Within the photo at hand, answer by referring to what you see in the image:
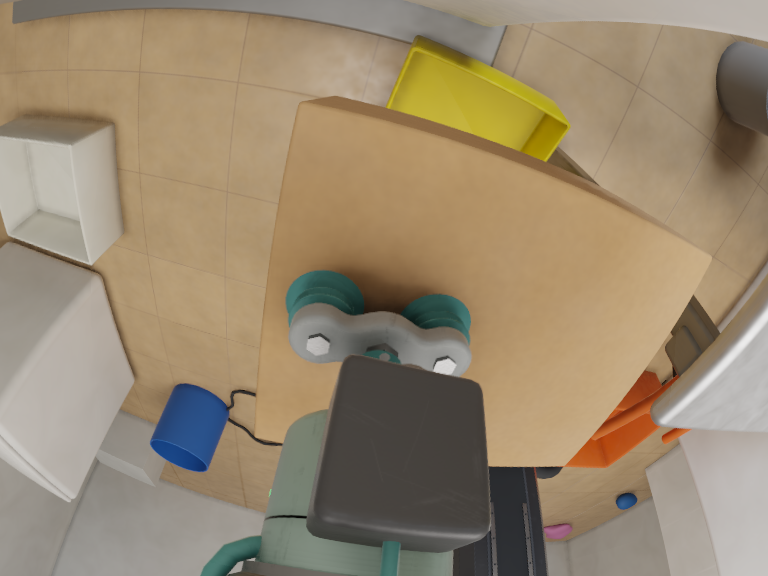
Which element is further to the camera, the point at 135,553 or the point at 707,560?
the point at 135,553

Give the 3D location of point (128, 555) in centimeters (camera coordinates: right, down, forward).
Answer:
(-243.9, 255.3, 231.7)

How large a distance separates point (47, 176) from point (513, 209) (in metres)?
1.704

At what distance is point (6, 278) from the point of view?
1081 mm

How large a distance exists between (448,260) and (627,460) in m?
2.875

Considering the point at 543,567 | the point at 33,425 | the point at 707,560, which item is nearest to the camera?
the point at 543,567

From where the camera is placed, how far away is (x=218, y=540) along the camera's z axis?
280.1 centimetres

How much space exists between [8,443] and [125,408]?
4.775 ft

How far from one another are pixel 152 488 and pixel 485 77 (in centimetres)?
425.3

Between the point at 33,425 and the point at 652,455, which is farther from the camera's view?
the point at 652,455

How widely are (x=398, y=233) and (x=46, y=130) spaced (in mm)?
1378

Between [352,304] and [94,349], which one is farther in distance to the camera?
[94,349]

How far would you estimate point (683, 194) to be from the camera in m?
0.932

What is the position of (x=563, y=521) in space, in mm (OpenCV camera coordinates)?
(1820, 2367, 2968)

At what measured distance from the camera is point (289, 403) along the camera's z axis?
0.599 feet

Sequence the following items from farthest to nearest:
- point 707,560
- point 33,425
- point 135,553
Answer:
1. point 135,553
2. point 707,560
3. point 33,425

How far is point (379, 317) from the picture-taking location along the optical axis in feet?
0.437

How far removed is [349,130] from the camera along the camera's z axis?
0.389ft

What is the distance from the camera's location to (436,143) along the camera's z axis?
0.122 metres

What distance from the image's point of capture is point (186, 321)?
146.5 centimetres

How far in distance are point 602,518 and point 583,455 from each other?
2530 mm

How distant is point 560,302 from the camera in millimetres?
158

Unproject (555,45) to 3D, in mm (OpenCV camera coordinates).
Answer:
(436, -617, 741)
